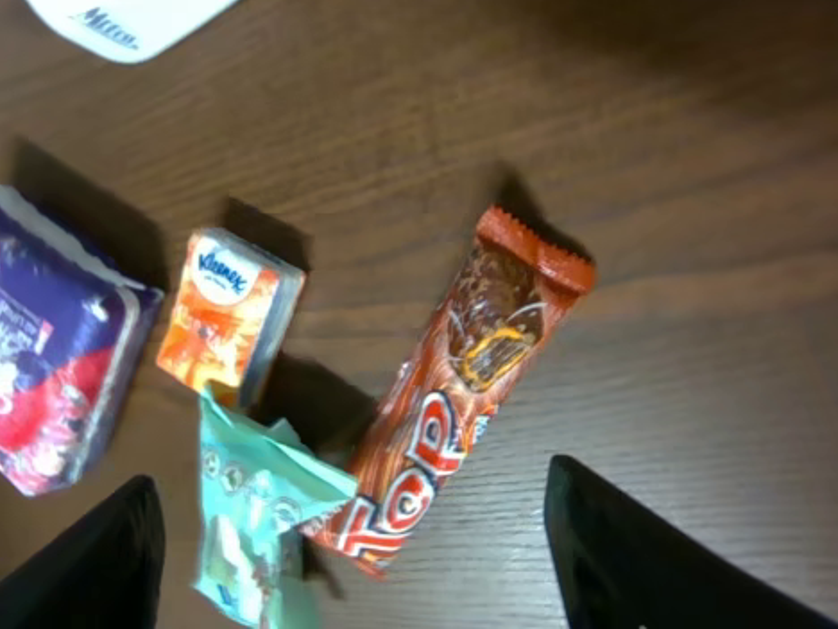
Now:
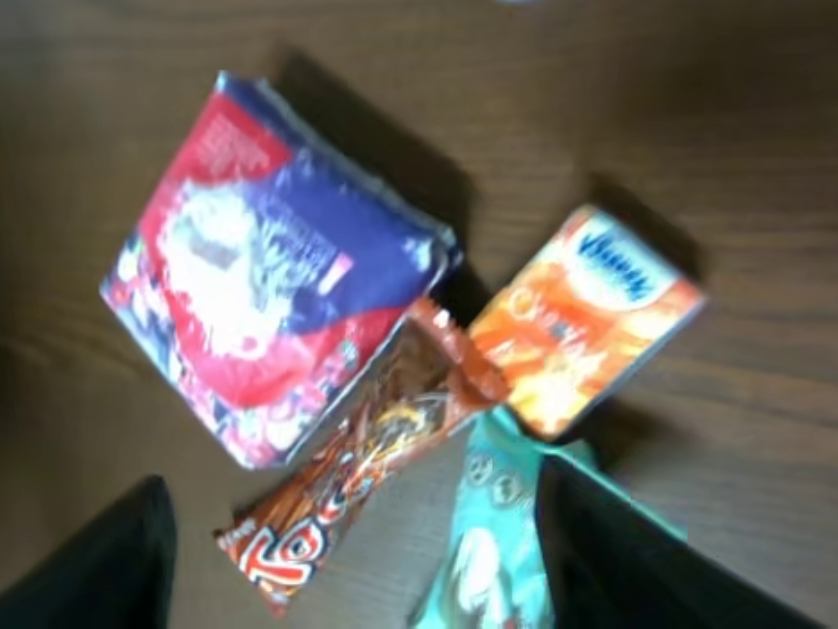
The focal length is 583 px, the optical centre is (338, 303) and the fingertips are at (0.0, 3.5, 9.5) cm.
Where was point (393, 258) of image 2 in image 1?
[80, 316]
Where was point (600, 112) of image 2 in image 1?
[221, 134]
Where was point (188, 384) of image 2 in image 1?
out of view
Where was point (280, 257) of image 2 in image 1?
[4, 331]
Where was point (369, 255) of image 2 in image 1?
[63, 317]
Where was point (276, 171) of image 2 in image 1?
out of view
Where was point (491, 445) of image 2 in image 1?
[215, 440]
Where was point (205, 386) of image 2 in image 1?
out of view
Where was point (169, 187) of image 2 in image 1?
out of view
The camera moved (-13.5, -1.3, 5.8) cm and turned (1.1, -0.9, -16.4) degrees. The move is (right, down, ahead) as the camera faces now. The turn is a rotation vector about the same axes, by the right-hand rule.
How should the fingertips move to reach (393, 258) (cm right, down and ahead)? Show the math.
Match in image 1: (80, 316)
Lens distortion: small
With the camera's turn undone = (80, 316) rotated by (-1.1, 0.9, 16.4) degrees = (96, 255)
Disparity in x = 96 − 393 = -297 px
Pixels from centre = 96 − 338 = -242 px
Depth = (focal length × move right − pixels from centre × move ahead) ÷ disparity = (583 × (-13.5) − (-242) × 5.8) ÷ (-297) = (-7870.5 − (-1403.6)) ÷ (-297) = -6466.9 ÷ (-297) = 21.8 cm
Right of the camera = (x − centre x) × depth ÷ focal length = (393 − 338) × 21.8 ÷ 583 = 2.1 cm
Down from the camera = (y − centre y) × depth ÷ focal length = (258 − 303) × 21.8 ÷ 583 = -1.7 cm
Offset = (right, down, depth) − fingertips = (2.1, -1.7, 21.8) − (0.0, 3.5, 9.5) = (2.1, -5.2, 12.3) cm
Between the fingers? no
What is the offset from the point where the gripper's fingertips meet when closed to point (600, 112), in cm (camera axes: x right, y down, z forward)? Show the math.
Match in image 1: (221, 134)
Lens distortion: small
With the camera's turn undone = (221, 134) rotated by (-1.1, 0.9, 16.4) degrees = (281, 122)
Disparity in x = 281 − 600 = -319 px
Pixels from centre = 281 − 338 = -57 px
Depth = (focal length × move right − pixels from centre × move ahead) ÷ disparity = (583 × (-13.5) − (-57) × 5.8) ÷ (-319) = (-7870.5 − (-330.6)) ÷ (-319) = -7539.9 ÷ (-319) = 23.6 cm
Right of the camera = (x − centre x) × depth ÷ focal length = (600 − 338) × 23.6 ÷ 583 = 10.6 cm
Down from the camera = (y − centre y) × depth ÷ focal length = (112 − 303) × 23.6 ÷ 583 = -7.7 cm
Offset = (right, down, depth) − fingertips = (10.6, -7.7, 23.6) − (0.0, 3.5, 9.5) = (10.6, -11.2, 14.1) cm
Between the fingers? no
